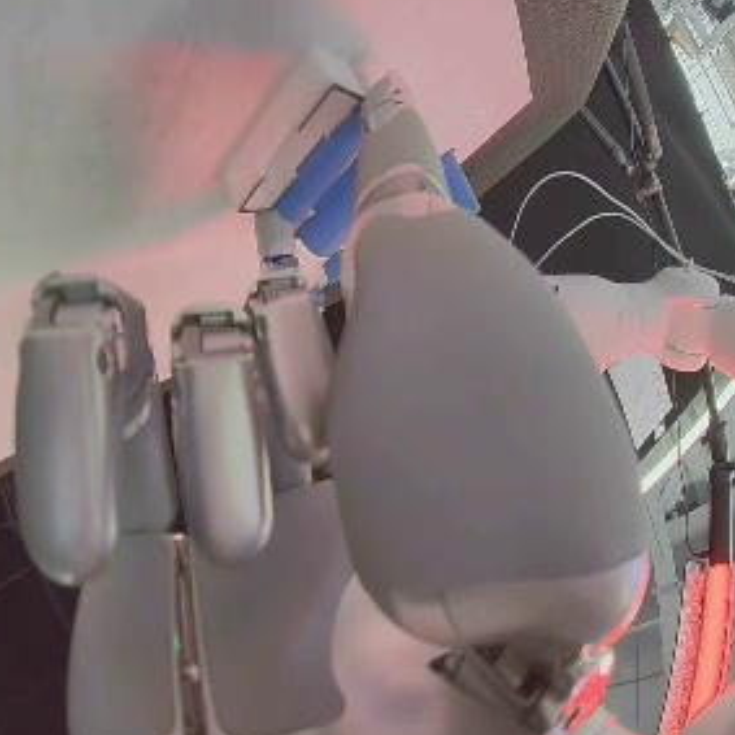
Of pixel (622, 81) and pixel (583, 42), which sits deeper in the scene?
pixel (622, 81)
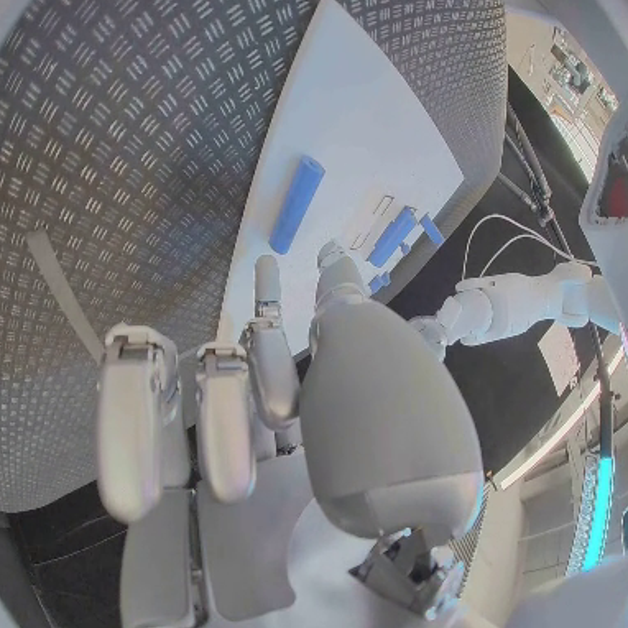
Of pixel (270, 237) and pixel (313, 89), which sits deeper in the scene?
pixel (270, 237)
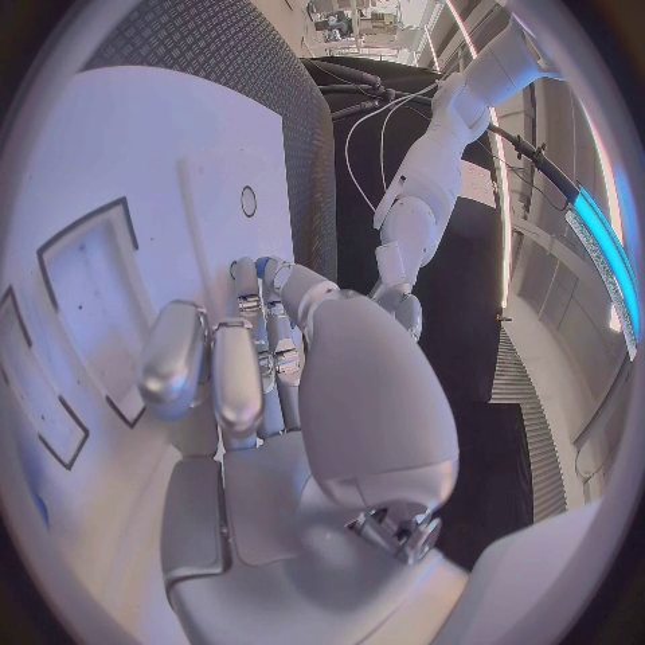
Of pixel (454, 304) and pixel (184, 243), which sits deeper in the scene?
pixel (454, 304)
